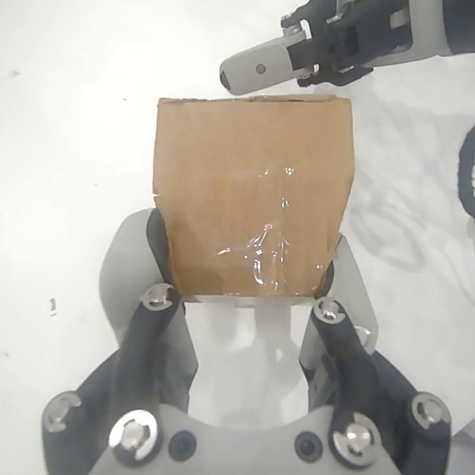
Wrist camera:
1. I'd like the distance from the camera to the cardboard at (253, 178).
It's roughly 11.5 centimeters from the lens.
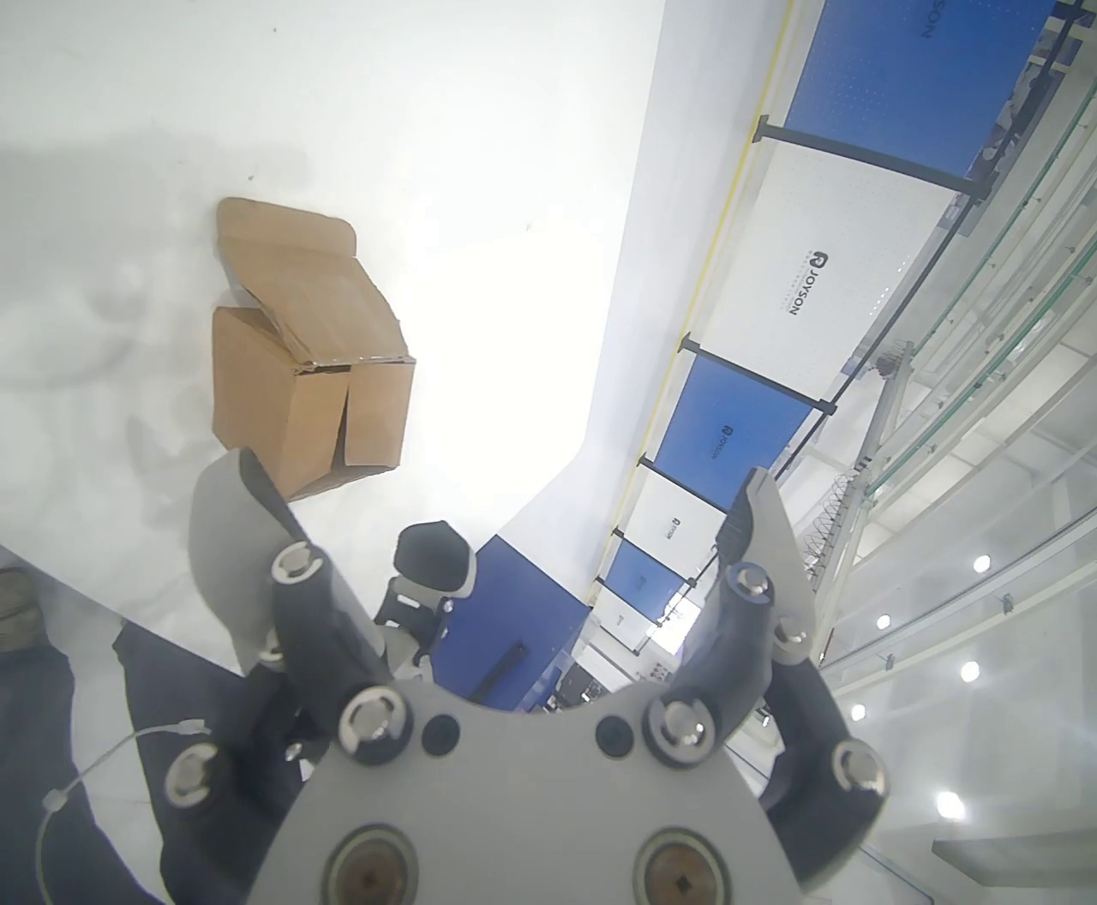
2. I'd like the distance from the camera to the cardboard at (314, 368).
It's roughly 20.2 centimeters from the lens.
